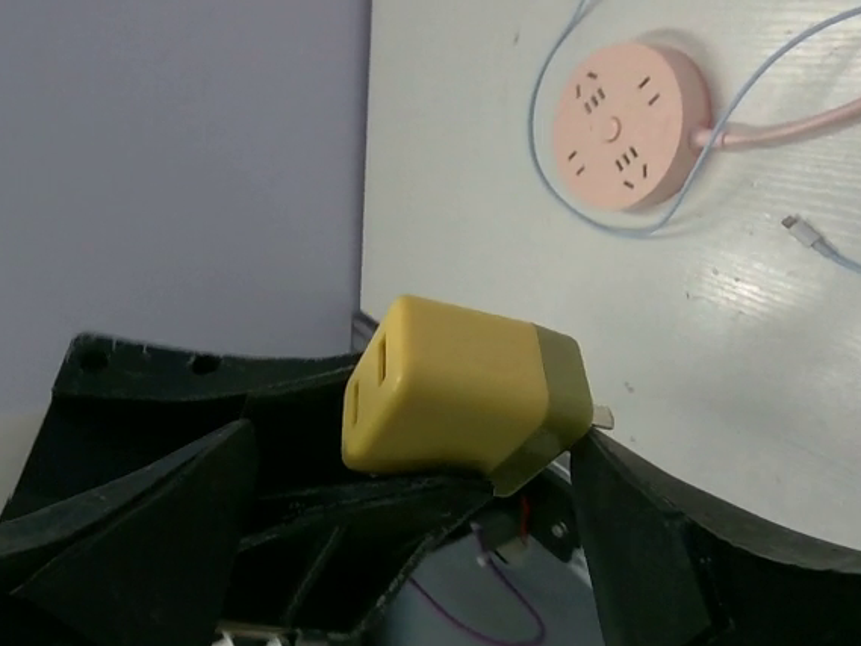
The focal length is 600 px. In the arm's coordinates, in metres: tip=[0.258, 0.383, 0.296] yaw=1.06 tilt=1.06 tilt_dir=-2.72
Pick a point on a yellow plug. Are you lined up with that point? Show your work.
Yellow plug: at (456, 386)
Going straight down, the gripper lands at: (411, 433)
Offset right in the picture ≈ 0.031 m
Offset up in the picture ≈ 0.024 m
Picture right, in the arm's axes = (cos(yaw), sin(yaw)) = (cos(1.06), sin(1.06)) = (0.489, 0.872)
Picture up, in the arm's axes = (-sin(yaw), cos(yaw)) = (-0.872, 0.489)
Move = offset right × picture right + offset up × picture up = 0.031 × (0.489, 0.872) + 0.024 × (-0.872, 0.489) = (-0.006, 0.039) m
New position = tip + move = (0.258, 0.383) + (-0.006, 0.039) = (0.252, 0.422) m
Length of the move = √((-0.006)² + 0.039²) = 0.039 m
Lined up (within 0.02 m)? 0.039 ≥ 0.02, so no
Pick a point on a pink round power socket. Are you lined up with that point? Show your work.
Pink round power socket: at (634, 105)
Going straight down, the gripper lands at: (411, 433)
Offset right in the picture ≈ -0.137 m, ignoring height (the point only appears right of the landing spot because of the viewpoint)
Offset up in the picture ≈ 0.097 m
Picture right, in the arm's axes = (cos(yaw), sin(yaw)) = (cos(1.06), sin(1.06)) = (0.489, 0.872)
Picture up, in the arm's axes = (-sin(yaw), cos(yaw)) = (-0.872, 0.489)
Move = offset right × picture right + offset up × picture up = -0.137 × (0.489, 0.872) + 0.097 × (-0.872, 0.489) = (-0.152, -0.072) m
New position = tip + move = (0.258, 0.383) + (-0.152, -0.072) = (0.106, 0.311) m
Length of the move = √((-0.152)² + (-0.072)²) = 0.168 m
Lined up (within 0.02 m)? 0.168 ≥ 0.02, so no
